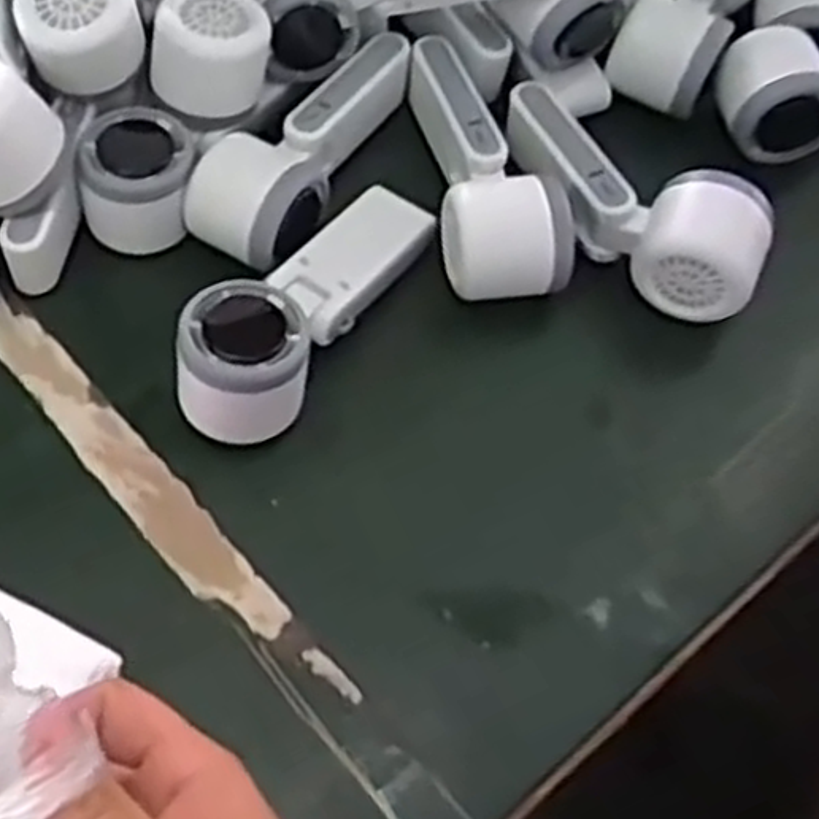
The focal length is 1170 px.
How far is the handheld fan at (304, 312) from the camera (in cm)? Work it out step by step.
Opposite edges: (379, 187), (194, 431)
True size ≈ 14.7 cm
Size in the image = √((379 − 194)² + (431 − 187)²) = 306 px
Distance = focal length × true size ÷ size in the image = 1170 × 14.7 ÷ 306 = 56.2 cm
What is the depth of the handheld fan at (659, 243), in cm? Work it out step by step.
Opposite edges: (506, 135), (768, 257)
True size ≈ 14.9 cm
Size in the image = √((768 − 506)² + (257 − 135)²) = 289 px
Distance = focal length × true size ÷ size in the image = 1170 × 14.9 ÷ 289 = 60.3 cm
